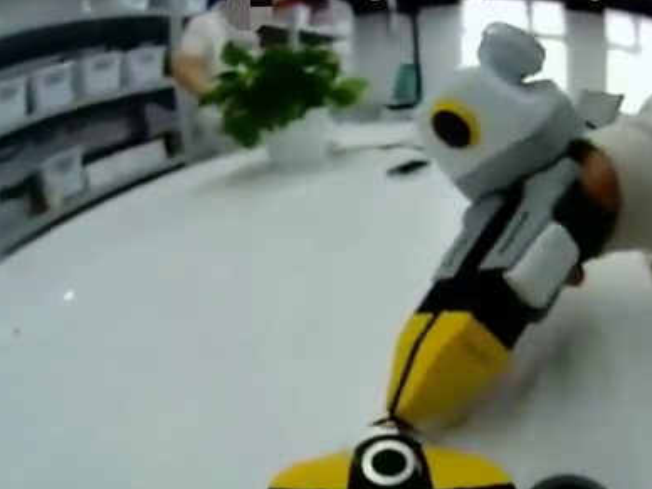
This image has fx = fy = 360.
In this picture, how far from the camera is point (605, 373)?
About 0.141m

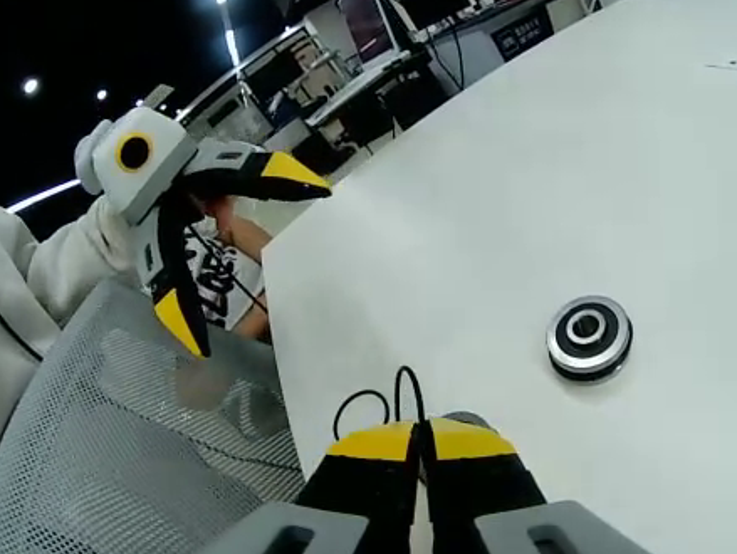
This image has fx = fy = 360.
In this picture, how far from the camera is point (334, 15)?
About 4.499m

